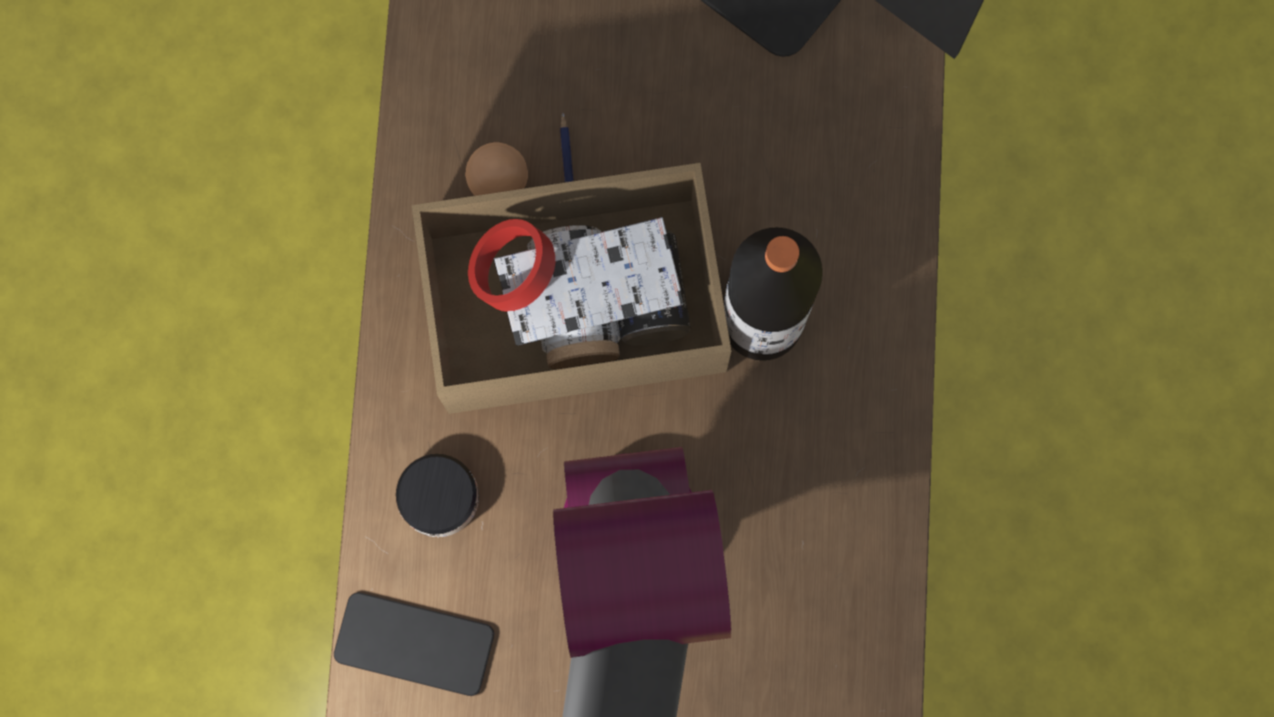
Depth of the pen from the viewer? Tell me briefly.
About 212cm from the camera.
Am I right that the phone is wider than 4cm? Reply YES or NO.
YES
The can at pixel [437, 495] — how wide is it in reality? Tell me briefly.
Close to 9cm.
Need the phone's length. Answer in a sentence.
I'd say 16cm.
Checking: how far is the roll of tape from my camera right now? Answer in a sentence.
The camera is 202cm from the roll of tape.
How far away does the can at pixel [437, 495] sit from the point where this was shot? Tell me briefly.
Depth: 203cm.
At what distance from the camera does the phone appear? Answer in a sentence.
The camera is 203cm from the phone.
